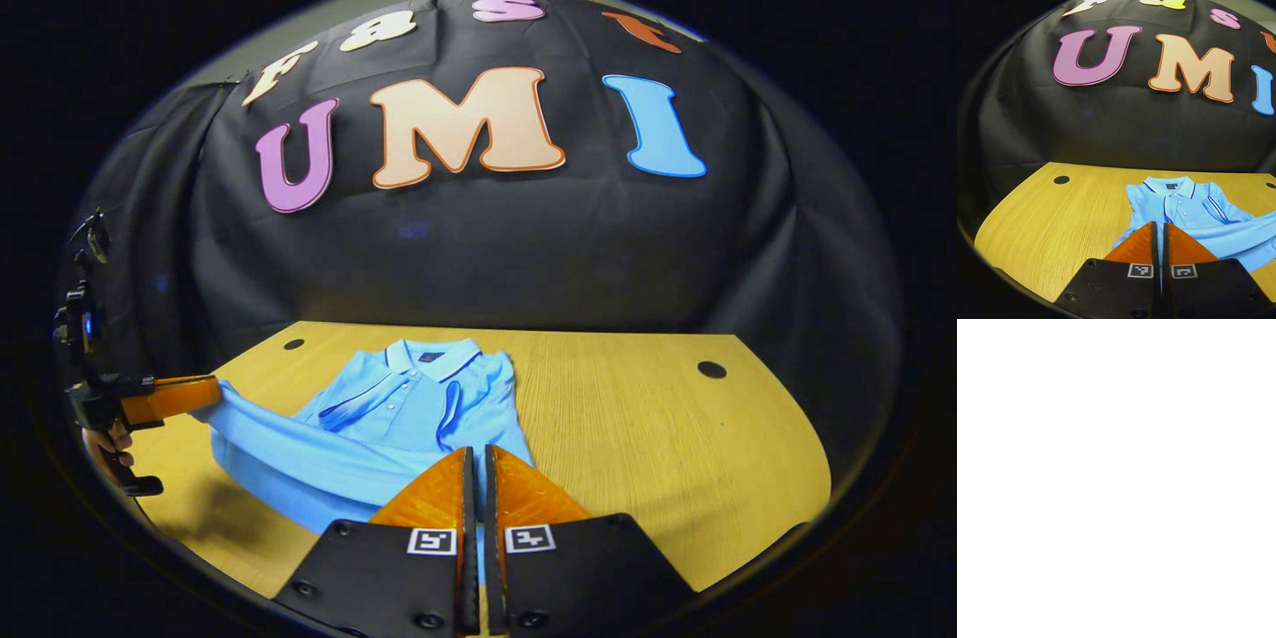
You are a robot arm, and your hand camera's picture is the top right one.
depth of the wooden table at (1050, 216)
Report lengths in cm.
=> 30.2 cm
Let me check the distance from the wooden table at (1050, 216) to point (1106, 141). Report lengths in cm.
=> 33.4 cm
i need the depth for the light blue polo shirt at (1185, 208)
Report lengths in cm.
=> 31.1 cm
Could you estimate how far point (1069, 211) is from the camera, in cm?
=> 32.2 cm
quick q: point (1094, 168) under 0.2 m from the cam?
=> Nope
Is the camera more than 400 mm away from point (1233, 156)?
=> Yep
